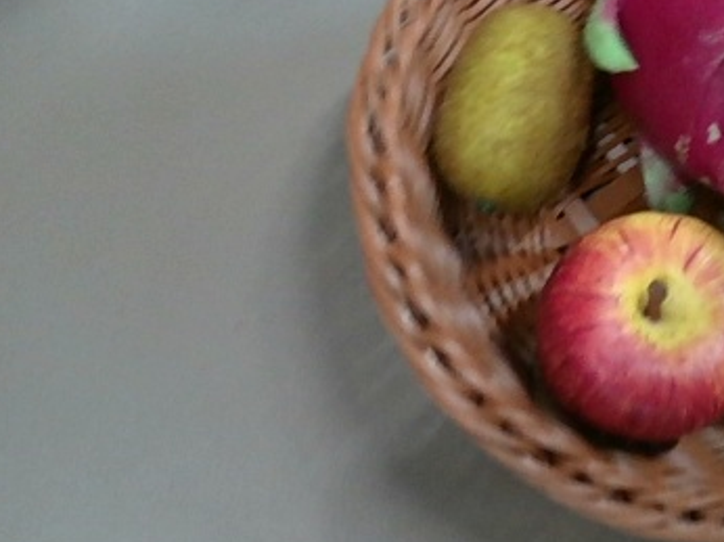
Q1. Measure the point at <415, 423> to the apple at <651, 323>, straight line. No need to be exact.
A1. 10 cm

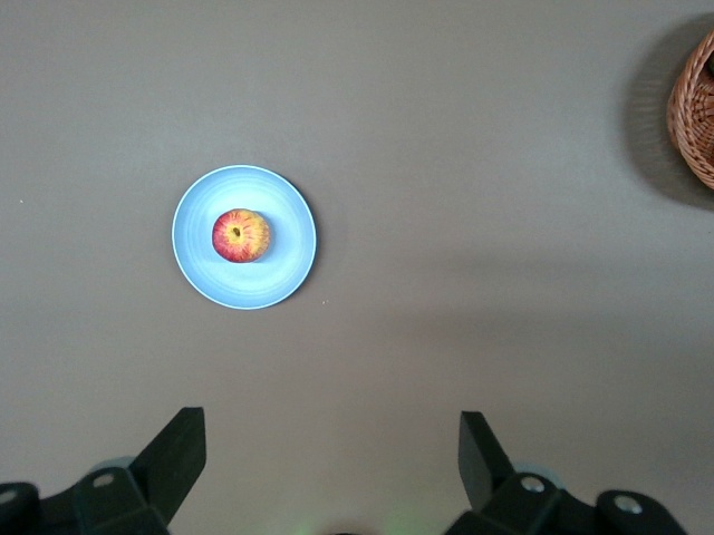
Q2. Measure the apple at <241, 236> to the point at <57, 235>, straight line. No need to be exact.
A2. 29 cm

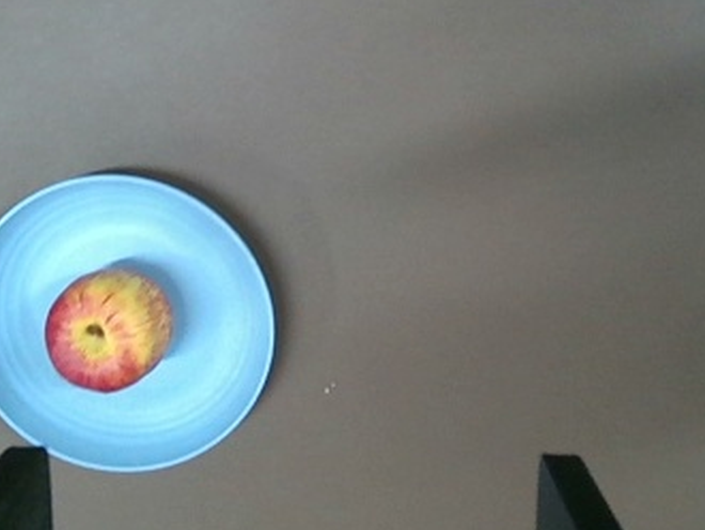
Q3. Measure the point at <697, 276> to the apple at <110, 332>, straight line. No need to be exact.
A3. 38 cm

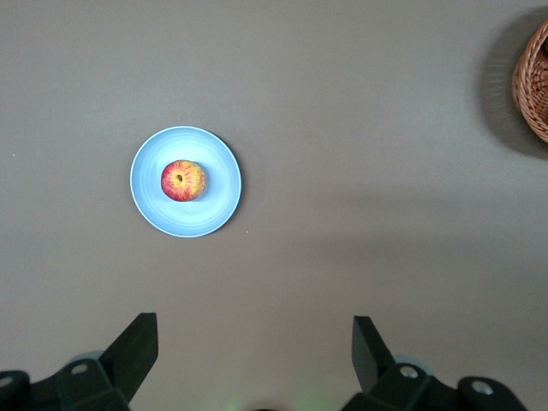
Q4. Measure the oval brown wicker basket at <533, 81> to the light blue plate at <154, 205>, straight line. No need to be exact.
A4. 69 cm

